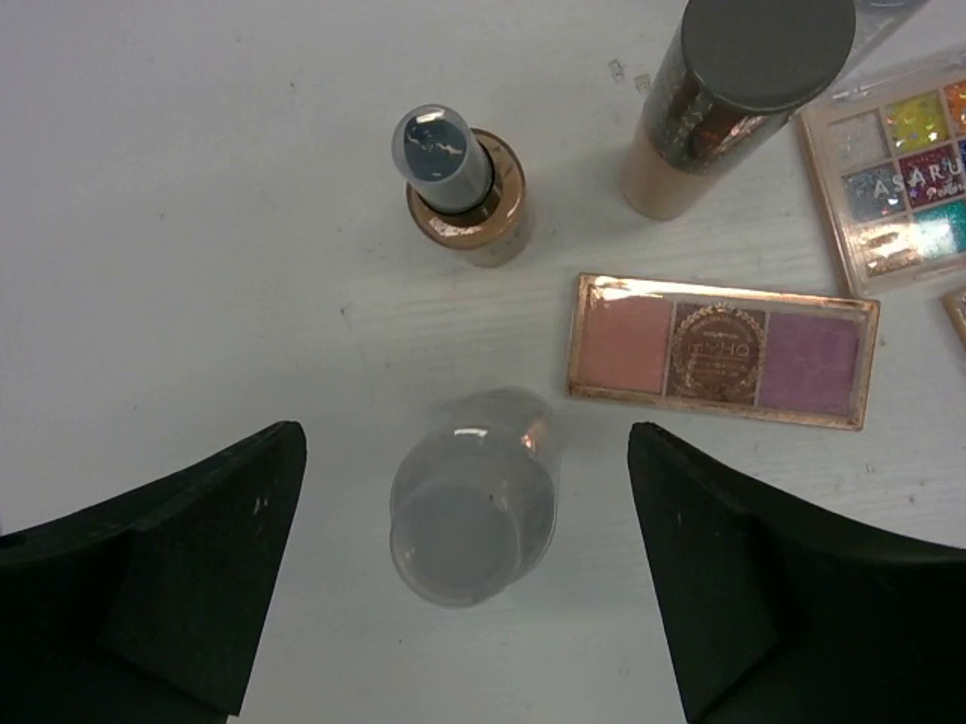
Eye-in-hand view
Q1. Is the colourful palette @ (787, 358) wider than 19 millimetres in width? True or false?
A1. True.

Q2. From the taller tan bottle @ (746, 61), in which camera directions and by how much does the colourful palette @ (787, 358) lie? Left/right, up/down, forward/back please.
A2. Right by 61 millimetres, down by 52 millimetres and forward by 105 millimetres.

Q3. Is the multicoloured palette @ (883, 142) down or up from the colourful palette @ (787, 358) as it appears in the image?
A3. Up.

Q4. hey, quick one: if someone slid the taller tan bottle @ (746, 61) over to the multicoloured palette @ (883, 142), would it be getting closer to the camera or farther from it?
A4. Farther.

